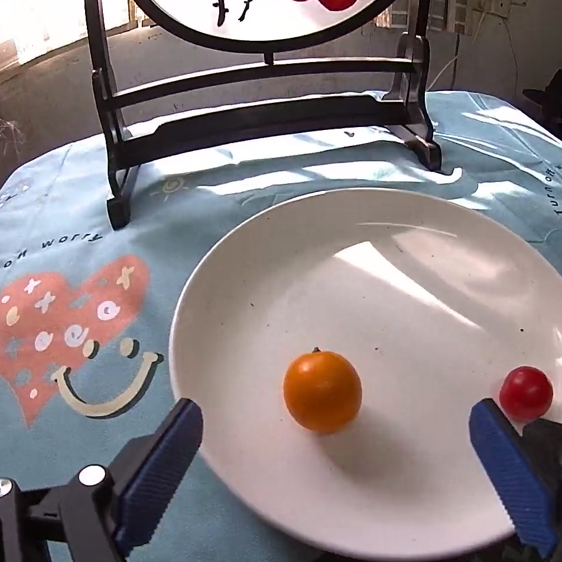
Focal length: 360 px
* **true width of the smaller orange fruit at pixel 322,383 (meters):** 0.04
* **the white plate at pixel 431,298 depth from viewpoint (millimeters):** 245
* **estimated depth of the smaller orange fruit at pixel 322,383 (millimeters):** 157
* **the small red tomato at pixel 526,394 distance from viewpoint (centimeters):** 17
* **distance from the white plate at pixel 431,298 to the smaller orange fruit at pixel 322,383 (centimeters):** 12
